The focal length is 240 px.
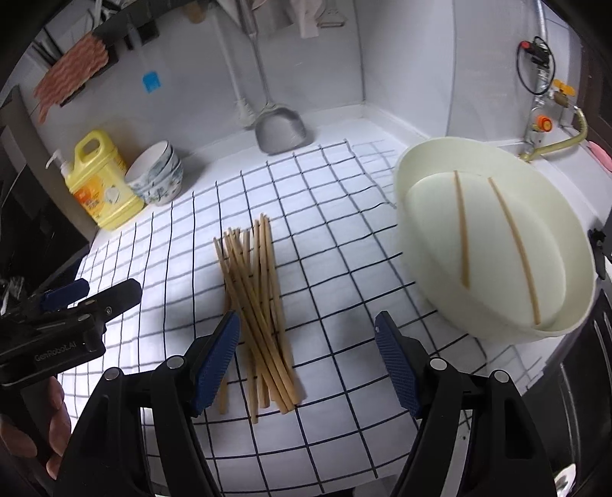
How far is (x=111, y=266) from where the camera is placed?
1.092 ft

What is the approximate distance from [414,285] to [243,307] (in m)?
0.188

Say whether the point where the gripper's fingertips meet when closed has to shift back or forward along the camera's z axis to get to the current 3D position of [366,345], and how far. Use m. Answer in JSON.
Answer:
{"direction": "forward", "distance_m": 0.077}

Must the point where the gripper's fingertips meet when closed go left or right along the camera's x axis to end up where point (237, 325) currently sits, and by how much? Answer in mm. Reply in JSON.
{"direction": "left", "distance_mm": 36}

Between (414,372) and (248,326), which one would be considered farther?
(248,326)

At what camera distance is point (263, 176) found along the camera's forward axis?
0.365 m

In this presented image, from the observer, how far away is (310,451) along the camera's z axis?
0.503 feet

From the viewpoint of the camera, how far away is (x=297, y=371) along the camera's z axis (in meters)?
0.203

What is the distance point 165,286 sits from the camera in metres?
0.284

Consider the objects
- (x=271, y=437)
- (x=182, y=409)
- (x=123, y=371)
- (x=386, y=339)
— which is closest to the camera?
(x=182, y=409)

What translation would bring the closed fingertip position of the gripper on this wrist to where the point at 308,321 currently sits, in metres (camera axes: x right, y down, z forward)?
(0.001, 0.025, 0.102)

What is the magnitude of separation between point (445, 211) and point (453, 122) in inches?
6.70

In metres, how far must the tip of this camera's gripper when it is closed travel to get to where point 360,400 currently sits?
0.108

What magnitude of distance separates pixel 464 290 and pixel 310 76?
491mm

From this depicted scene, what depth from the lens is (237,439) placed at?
0.546 feet

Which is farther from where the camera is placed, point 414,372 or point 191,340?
point 191,340

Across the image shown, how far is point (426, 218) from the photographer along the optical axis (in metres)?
0.250

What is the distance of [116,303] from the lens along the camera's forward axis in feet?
0.351

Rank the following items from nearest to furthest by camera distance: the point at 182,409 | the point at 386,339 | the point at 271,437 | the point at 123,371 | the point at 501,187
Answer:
the point at 182,409, the point at 386,339, the point at 271,437, the point at 123,371, the point at 501,187

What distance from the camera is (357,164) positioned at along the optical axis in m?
0.356

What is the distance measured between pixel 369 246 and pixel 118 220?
20.14 inches

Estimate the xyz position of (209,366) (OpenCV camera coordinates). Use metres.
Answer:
(-0.036, 0.039, 0.076)

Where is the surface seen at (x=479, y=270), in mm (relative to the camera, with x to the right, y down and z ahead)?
(184, 10, 201)

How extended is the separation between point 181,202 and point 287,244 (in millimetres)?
232

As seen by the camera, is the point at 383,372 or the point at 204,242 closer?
the point at 383,372

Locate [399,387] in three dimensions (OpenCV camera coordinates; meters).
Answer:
(0.035, 0.048, 0.075)

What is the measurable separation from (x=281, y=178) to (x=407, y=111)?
0.900 feet
